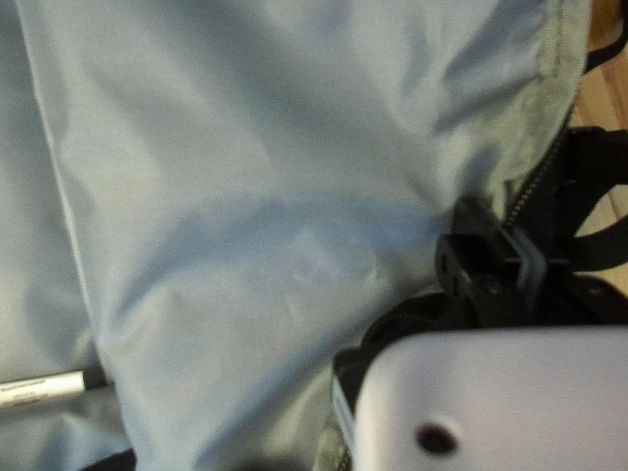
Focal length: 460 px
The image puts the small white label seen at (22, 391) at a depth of 7.4 in.
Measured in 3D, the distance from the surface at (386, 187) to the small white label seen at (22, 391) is 6.7 in.
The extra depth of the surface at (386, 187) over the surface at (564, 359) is 3.3 in.
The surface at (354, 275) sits 6.7 in from the camera.
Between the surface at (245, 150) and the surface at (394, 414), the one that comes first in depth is the surface at (394, 414).
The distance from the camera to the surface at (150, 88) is 6.3 in.
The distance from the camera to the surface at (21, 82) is 6.8 in.
